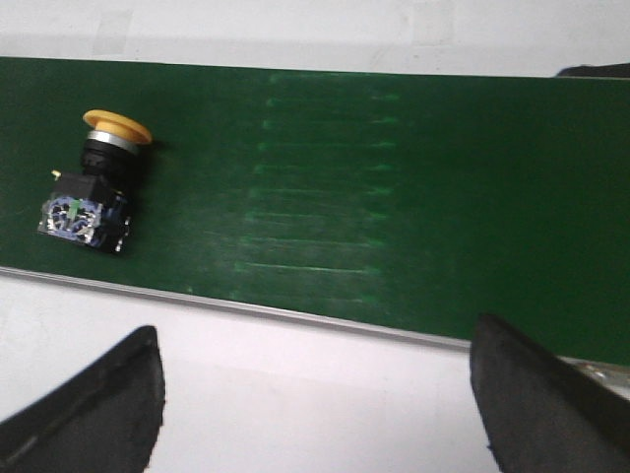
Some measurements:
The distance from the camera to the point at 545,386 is 8 centimeters.
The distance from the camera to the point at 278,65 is 39 centimeters.
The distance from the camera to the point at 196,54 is 41 centimeters.
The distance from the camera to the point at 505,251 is 25 centimeters.
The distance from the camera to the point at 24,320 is 36 centimeters.
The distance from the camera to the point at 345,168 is 27 centimeters.
